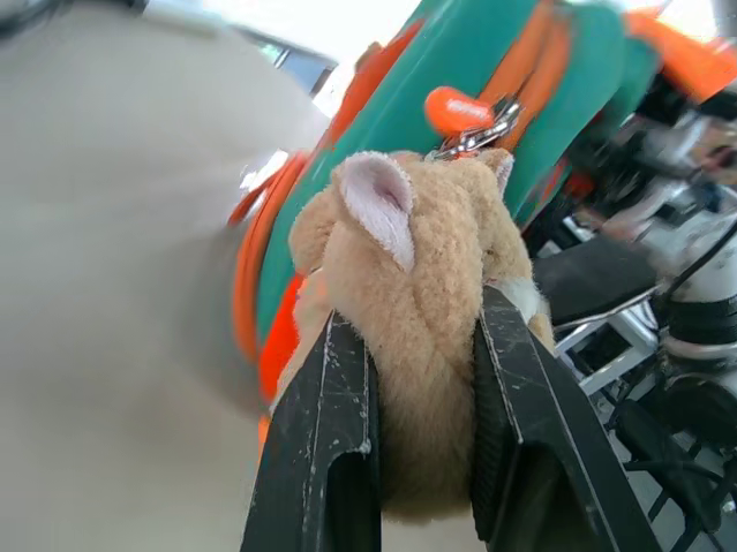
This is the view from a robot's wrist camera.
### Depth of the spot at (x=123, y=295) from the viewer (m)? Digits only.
0.268

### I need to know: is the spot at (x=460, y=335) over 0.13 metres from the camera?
No.

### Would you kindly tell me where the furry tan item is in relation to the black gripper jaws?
The furry tan item is held between the two black gripper jaws.

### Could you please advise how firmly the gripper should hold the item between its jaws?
Gently, as it's soft

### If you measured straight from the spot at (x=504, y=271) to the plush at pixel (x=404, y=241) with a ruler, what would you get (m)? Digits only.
0.033

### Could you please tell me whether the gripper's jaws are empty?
No, the jaws are holding something.

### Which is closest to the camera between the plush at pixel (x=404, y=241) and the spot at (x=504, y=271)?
plush at pixel (x=404, y=241)

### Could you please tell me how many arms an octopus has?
An octopus has eight arms.

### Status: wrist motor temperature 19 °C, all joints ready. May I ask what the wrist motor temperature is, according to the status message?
The wrist motor temperature is 19 °C.

